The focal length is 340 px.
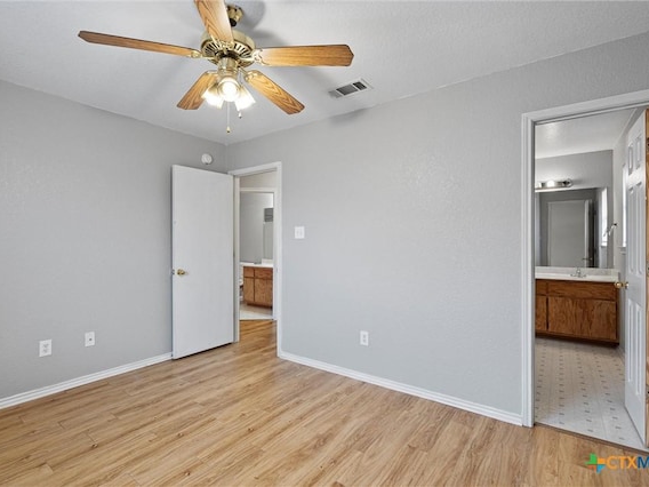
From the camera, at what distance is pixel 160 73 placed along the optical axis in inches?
96.1

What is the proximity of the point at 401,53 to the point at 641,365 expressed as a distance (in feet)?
8.16

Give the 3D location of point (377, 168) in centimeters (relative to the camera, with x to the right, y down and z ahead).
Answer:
(46, -65, 302)

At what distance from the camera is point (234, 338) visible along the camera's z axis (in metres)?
4.21

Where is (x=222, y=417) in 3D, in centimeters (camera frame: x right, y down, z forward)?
(-72, 123, 242)

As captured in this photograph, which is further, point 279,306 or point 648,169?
point 279,306

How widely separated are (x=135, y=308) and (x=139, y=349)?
416 mm

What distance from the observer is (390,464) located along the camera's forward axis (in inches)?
76.3

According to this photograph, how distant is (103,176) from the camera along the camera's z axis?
10.2 ft

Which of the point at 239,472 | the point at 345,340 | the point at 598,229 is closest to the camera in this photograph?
the point at 239,472

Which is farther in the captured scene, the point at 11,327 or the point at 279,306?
the point at 279,306

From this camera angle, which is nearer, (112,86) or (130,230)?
(112,86)

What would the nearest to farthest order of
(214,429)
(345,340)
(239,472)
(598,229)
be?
(239,472) < (214,429) < (345,340) < (598,229)

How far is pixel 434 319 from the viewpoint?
274cm

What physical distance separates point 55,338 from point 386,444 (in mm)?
2725

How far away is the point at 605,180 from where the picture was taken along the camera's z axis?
4.50m

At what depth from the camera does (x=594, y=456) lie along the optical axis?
2.02m

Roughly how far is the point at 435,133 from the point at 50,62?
2771 millimetres

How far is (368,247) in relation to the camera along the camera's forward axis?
121 inches

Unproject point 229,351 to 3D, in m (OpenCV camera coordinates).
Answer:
(-1.08, 1.23, 3.89)

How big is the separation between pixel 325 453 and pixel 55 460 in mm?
1546

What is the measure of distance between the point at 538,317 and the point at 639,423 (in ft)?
7.62

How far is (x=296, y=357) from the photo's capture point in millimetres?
3592
